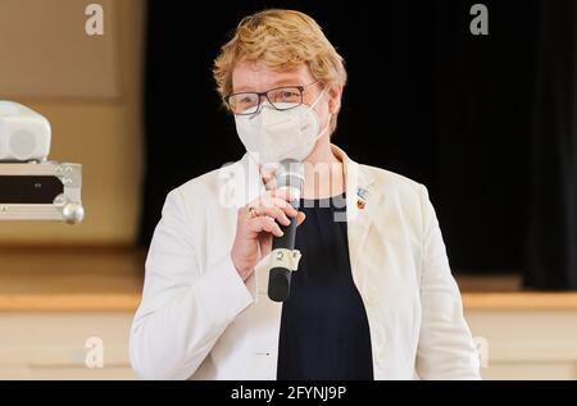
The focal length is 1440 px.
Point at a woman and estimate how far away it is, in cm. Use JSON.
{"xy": [339, 241], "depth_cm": 243.7}
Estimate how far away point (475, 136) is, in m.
3.207
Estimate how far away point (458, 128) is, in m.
3.192
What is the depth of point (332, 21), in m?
2.797
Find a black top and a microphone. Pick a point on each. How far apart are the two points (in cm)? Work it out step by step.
Black top: at (323, 304), depth ~ 236.2 cm
Microphone: at (287, 240), depth ~ 223.2 cm
Difference in the image plane ~ 12.3 cm
Depth difference = 236.2 - 223.2 = 13.0 cm
Straight-line distance = sqrt(difference in the image plane**2 + depth difference**2) = sqrt(12.3**2 + 13.0**2) = 17.9 cm
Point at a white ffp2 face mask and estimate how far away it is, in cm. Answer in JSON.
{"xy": [280, 132], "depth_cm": 242.0}
